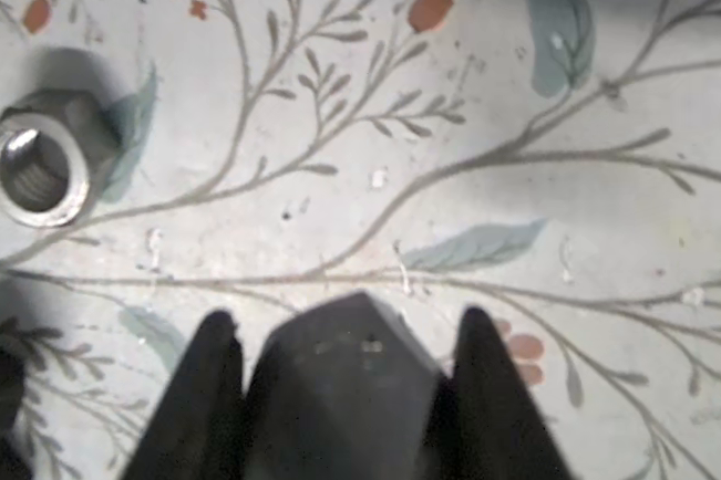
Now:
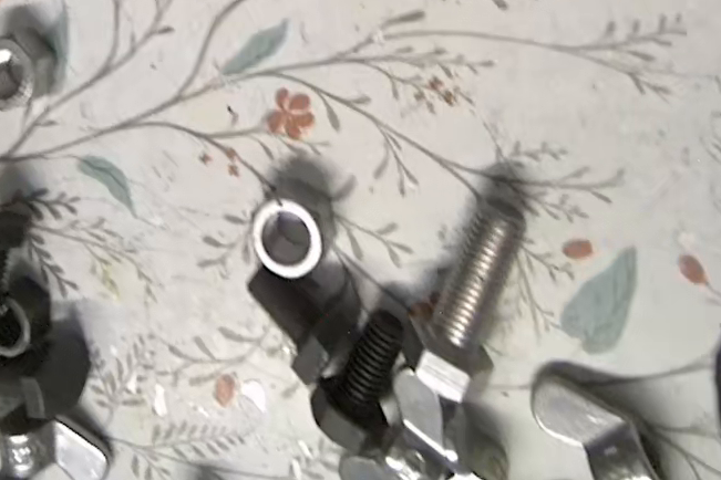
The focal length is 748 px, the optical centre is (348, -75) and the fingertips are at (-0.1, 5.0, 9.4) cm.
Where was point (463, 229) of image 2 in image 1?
out of view
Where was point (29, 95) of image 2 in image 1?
[74, 213]
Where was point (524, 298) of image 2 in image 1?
out of view
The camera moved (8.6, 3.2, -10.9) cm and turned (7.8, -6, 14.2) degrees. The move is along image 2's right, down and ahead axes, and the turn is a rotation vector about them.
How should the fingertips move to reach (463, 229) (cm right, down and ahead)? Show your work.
Match in image 1: out of view, so can't triangulate
Depth by eye ≈ 22.9 cm
Right of the camera ≈ 3.5 cm
Down from the camera ≈ 8.8 cm
From the fingertips = (right, down, depth) - fingertips = (3.5, 8.8, 22.9) - (-0.1, 5.0, 9.4) = (3.6, 3.8, 13.5) cm
Would the fingertips close on that exact spot? no
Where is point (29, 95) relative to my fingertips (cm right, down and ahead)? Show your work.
Match in image 1: (74, 213)
Lens distortion: small
Without the rotation = (74, 213) rotated by (-7.8, 6, -14.2) degrees = (237, 379)
Parallax in y = 379 - 95 = 284 px
Pixels from centre = 379 - (-75) = 454 px
Depth = (focal length · move down - pixels from centre · move ahead) / parallax = (748 · 3.2 - 454 · (-10.9)) / 284 = (2393.6 - (-4948.6)) / 284 = 7342.2 / 284 = 25.9 cm
Right of the camera ≈ -11.0 cm
Down from the camera ≈ 5.5 cm
From the fingertips = (right, down, depth) - fingertips = (-11.0, 5.5, 25.9) - (-0.1, 5.0, 9.4) = (-10.9, 0.5, 16.5) cm
Would the fingertips close on that exact spot? no
